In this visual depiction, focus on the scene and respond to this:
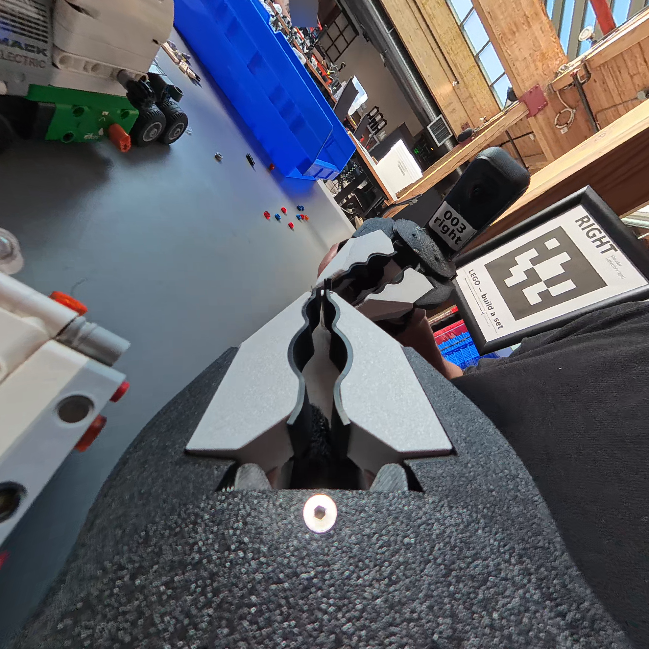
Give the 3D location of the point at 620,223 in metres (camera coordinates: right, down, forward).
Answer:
(0.539, -0.183, 0.496)

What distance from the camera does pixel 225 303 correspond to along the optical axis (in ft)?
0.636

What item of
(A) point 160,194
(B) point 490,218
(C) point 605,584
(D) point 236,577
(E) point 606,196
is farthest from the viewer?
(E) point 606,196

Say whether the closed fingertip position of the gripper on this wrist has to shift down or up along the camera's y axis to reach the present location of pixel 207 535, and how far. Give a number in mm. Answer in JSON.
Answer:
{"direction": "down", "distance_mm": 51}

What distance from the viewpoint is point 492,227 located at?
0.713m

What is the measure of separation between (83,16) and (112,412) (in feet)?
0.508

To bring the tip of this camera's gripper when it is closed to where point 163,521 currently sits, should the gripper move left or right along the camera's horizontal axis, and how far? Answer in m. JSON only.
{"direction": "left", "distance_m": 0.029}

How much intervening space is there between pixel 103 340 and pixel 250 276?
176 millimetres

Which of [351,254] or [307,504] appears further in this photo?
[351,254]

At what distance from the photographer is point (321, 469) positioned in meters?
0.183

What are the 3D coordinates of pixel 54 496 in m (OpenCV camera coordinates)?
(-0.089, 0.056, 0.089)

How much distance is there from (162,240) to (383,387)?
0.566ft

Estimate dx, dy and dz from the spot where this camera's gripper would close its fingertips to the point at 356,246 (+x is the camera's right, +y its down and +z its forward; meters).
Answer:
(0.024, -0.043, 0.049)

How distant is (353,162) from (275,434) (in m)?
3.951

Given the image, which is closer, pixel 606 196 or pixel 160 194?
pixel 160 194

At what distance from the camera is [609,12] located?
2960mm

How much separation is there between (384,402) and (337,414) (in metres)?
0.014

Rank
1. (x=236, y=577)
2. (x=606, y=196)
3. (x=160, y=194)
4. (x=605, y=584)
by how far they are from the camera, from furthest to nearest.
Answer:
(x=606, y=196) → (x=160, y=194) → (x=605, y=584) → (x=236, y=577)

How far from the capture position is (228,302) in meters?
0.197

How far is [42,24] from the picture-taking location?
0.326 feet

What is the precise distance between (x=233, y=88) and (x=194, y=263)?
1.218ft

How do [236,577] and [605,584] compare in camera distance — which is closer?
[236,577]

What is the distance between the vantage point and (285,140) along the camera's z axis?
40.8 cm

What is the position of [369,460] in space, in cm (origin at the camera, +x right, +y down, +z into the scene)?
(1.2, 3.5, 7.0)

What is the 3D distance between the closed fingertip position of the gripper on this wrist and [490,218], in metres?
0.164

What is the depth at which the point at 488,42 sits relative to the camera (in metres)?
4.680

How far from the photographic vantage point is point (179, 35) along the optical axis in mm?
386
